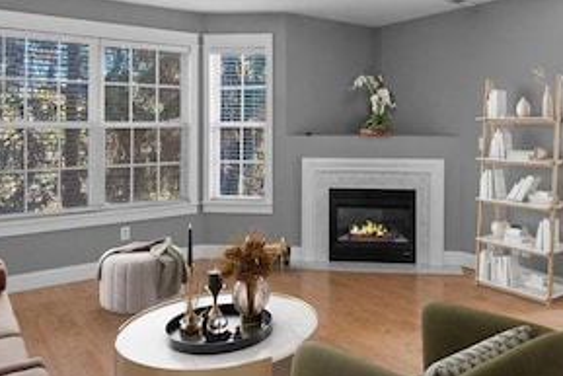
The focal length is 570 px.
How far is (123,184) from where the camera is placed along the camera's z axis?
5559 millimetres

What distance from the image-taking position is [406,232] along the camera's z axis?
215 inches

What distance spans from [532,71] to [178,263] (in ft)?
10.7

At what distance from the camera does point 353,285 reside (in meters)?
4.97

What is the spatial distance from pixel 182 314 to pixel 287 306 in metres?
0.58

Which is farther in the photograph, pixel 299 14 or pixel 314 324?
pixel 299 14

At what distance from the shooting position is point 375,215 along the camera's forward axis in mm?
5580

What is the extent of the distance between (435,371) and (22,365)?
1.44m

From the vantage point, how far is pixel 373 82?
588 centimetres

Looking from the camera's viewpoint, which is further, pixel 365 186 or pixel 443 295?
pixel 365 186

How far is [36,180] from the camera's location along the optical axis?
5153 mm

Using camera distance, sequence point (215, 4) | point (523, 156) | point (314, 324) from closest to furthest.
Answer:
1. point (314, 324)
2. point (523, 156)
3. point (215, 4)

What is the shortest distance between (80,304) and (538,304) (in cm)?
348

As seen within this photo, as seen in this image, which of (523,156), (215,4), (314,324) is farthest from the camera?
(215,4)

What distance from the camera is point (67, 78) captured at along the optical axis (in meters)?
5.15

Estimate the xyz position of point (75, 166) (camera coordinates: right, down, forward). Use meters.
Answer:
(-1.76, -0.22, 5.31)

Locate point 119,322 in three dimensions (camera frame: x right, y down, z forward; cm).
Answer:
(-109, 91, 431)

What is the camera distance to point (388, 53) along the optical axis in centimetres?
609

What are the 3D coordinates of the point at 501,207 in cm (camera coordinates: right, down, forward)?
(197, 17, 486)

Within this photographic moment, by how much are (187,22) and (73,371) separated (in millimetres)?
3367

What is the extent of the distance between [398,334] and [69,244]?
3027 mm

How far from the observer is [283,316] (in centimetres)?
327
